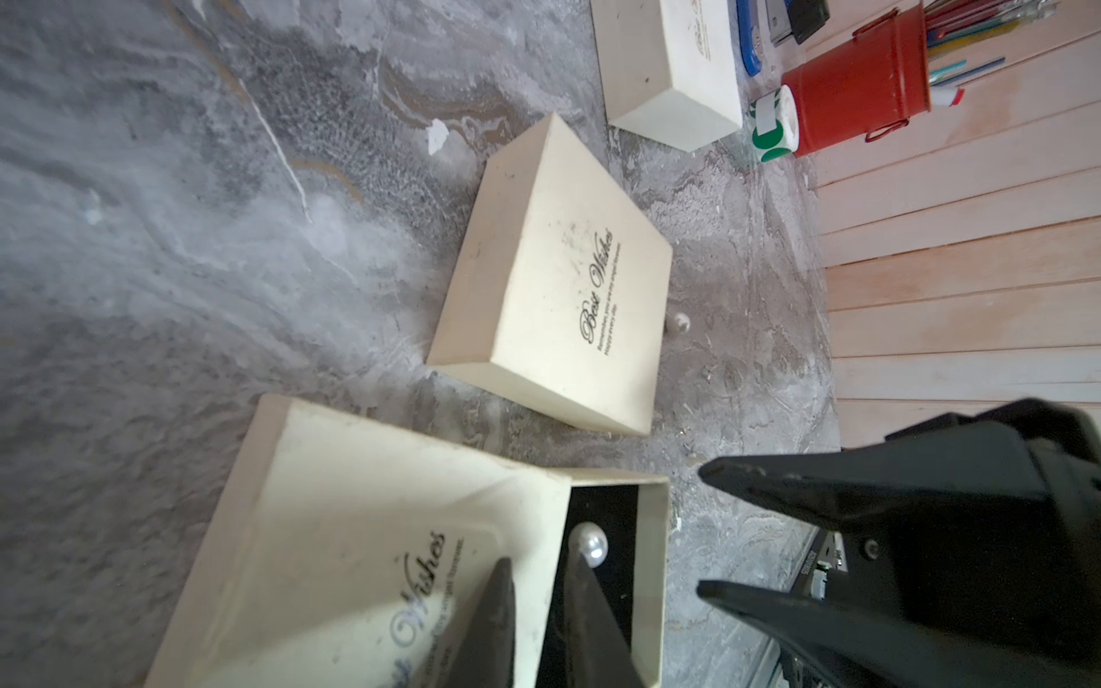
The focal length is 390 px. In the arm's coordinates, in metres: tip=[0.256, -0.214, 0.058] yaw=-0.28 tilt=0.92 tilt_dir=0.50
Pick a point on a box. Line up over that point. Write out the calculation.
Box: at (548, 333)
Spot straight below the gripper: (524, 563)
Error right in the picture ≈ 0.008 m
Error up in the picture ≈ 0.058 m
Picture right, in the arm's axes = (cos(yaw), sin(yaw)) = (cos(-0.28), sin(-0.28)) = (0.961, -0.276)
Picture up, in the arm's axes = (-sin(yaw), cos(yaw)) = (0.276, 0.961)
Move = error right * picture right + error up * picture up = 0.008 * (0.961, -0.276) + 0.058 * (0.276, 0.961) = (0.024, 0.054) m
Goal = tip + move = (0.256, -0.214) + (0.024, 0.054) = (0.280, -0.160) m
Distance to move = sqrt(0.024^2 + 0.054^2) = 0.059 m
Already lined up (within 0.02 m)? 0.059 >= 0.02, so no
